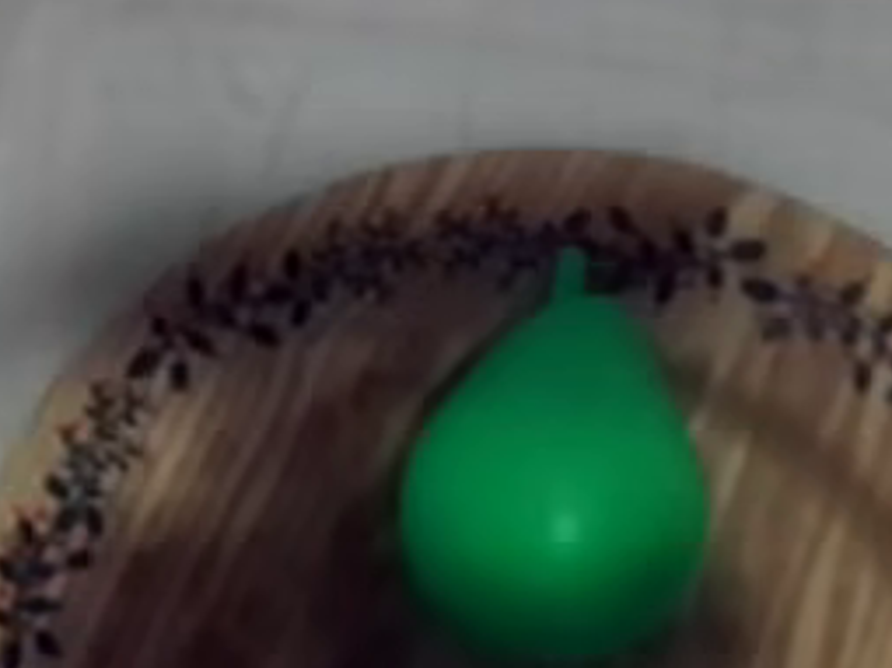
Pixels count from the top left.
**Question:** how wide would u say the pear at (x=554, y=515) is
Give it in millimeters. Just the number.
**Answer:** 64

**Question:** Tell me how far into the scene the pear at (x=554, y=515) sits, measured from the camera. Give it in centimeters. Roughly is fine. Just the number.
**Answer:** 26

